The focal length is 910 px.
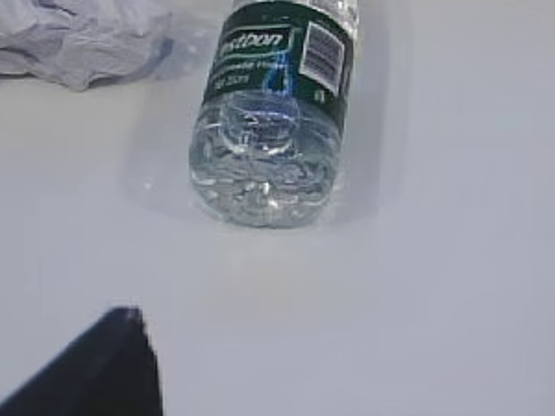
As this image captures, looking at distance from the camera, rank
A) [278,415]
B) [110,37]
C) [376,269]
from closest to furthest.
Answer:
[278,415]
[376,269]
[110,37]

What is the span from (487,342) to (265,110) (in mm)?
129

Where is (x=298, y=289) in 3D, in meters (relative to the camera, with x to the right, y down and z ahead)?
(0.009, 0.034, 0.380)

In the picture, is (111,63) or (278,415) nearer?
(278,415)

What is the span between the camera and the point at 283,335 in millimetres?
369

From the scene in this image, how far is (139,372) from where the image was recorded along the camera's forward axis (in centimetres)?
11.2

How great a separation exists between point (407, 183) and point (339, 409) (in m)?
0.109

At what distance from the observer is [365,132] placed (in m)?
0.425

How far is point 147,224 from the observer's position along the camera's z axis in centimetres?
40.4

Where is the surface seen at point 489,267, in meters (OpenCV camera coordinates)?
(0.089, 0.025, 0.379)

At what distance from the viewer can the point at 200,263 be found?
391 mm

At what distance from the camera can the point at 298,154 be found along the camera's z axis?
36.2cm

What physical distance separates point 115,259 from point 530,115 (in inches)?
7.94

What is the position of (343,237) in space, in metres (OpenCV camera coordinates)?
(0.028, 0.013, 0.393)

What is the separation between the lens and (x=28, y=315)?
1.256 ft

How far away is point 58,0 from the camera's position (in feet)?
1.406

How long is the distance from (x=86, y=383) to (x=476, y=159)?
33.4 cm

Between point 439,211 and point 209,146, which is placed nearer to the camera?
point 209,146

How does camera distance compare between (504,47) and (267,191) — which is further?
(504,47)

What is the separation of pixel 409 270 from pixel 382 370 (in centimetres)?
4.6

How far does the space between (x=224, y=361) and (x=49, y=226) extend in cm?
10.2

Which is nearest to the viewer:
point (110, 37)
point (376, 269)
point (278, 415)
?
point (278, 415)

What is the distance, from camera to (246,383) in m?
0.359
